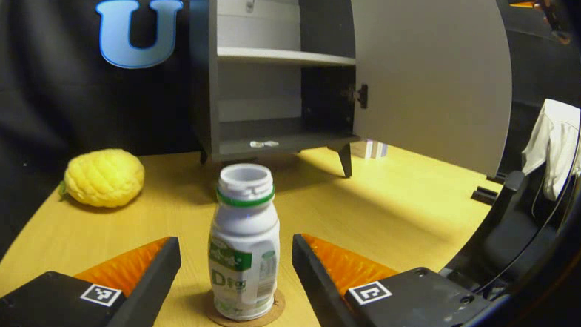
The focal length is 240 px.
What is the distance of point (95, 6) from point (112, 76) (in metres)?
0.310

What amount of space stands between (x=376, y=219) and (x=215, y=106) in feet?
1.321

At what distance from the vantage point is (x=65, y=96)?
474 mm

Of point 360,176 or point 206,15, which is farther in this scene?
point 360,176

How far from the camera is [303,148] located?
19.85 inches

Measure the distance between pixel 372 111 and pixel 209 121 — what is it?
36.1 cm

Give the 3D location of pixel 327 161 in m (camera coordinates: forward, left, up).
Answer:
(0.765, -0.121, 0.006)

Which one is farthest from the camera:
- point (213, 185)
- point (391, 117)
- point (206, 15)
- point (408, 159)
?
point (408, 159)

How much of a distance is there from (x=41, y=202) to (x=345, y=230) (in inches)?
41.11

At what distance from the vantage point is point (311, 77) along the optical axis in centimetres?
69.4

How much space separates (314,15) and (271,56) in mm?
389

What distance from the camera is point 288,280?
29.6 centimetres

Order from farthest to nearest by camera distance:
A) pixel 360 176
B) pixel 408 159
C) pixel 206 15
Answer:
pixel 408 159 → pixel 360 176 → pixel 206 15

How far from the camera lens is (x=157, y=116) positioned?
2.287 ft

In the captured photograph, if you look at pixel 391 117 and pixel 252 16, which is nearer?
pixel 391 117

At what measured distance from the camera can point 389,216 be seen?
0.470m

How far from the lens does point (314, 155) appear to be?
0.816 metres

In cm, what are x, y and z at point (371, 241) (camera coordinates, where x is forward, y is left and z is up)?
(39.1, -15.0, -16.0)

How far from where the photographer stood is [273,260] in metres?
0.162

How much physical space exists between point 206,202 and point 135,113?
1.521 feet

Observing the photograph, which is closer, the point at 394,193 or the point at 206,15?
the point at 206,15

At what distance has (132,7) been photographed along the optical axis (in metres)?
0.481

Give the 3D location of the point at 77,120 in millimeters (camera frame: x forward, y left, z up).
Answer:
(532, 693, 133)
